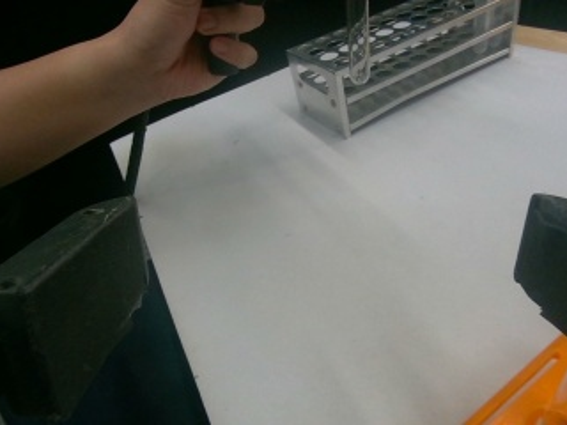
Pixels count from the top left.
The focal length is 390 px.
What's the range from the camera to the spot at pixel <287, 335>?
That's 24.4 centimeters.
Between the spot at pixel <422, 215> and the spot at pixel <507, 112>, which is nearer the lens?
The spot at pixel <422, 215> is nearer.
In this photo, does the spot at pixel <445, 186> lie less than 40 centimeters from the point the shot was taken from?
yes
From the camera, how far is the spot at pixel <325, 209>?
Approximately 32.4 centimeters.
